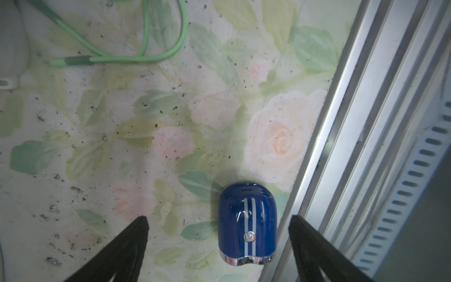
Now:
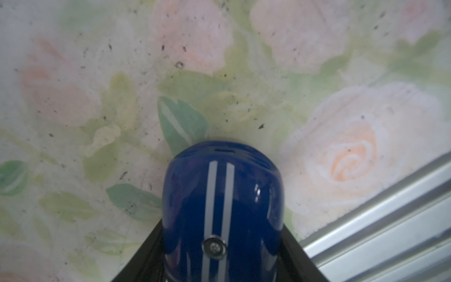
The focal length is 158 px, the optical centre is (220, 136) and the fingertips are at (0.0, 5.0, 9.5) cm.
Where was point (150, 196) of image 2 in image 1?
[202, 223]
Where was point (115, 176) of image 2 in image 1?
[181, 225]
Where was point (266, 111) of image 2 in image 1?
[226, 149]
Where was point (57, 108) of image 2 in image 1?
[138, 212]
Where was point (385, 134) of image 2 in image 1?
[286, 120]
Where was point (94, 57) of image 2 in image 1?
[141, 181]
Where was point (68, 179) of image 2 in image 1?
[160, 242]
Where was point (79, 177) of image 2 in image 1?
[164, 237]
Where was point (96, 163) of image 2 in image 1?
[169, 225]
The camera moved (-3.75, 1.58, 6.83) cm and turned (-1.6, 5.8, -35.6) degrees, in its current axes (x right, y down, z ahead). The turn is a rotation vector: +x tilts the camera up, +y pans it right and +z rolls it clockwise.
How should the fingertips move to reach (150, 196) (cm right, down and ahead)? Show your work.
Same point in image 1: (202, 223)
Lens distortion: small, but non-square pixels can throw off triangulation
Depth by eye ≈ 9.6 cm
Right of the camera ≈ -4.2 cm
Down from the camera ≈ 3.4 cm
Offset = (right, down, depth) - fingertips = (-4.2, 3.4, 9.6) - (0.0, 5.0, 9.5) = (-4.2, -1.6, 0.1) cm
Between the fingers? maybe
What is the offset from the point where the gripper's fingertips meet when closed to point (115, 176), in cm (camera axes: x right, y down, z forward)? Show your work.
Same point in image 1: (181, 225)
Lens distortion: small
With the camera's turn undone = (181, 225) rotated by (1.6, -5.8, 35.6) degrees = (120, 178)
Parallax in x = 120 - 115 = 5 px, too small to triangulate
Depth by eye ≈ 9.4 cm
Right of the camera = (x - centre x) × depth / focal length = (115 - 220) × 9.4 / 158 = -6.2 cm
Down from the camera = (y - centre y) × depth / focal length = (176 - 136) × 9.4 / 158 = 2.4 cm
Offset = (right, down, depth) - fingertips = (-6.2, 2.4, 9.4) - (0.0, 5.0, 9.5) = (-6.2, -2.6, -0.1) cm
Between the fingers? no
